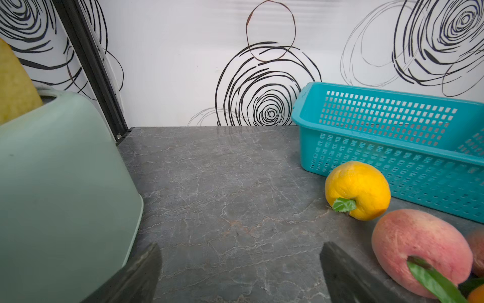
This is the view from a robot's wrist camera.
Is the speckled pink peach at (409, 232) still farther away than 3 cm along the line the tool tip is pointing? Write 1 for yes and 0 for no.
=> 1
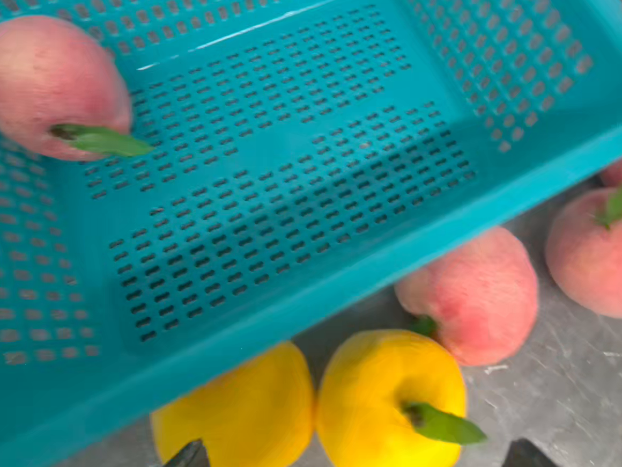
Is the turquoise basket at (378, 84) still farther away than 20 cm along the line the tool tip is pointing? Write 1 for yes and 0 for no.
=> 1
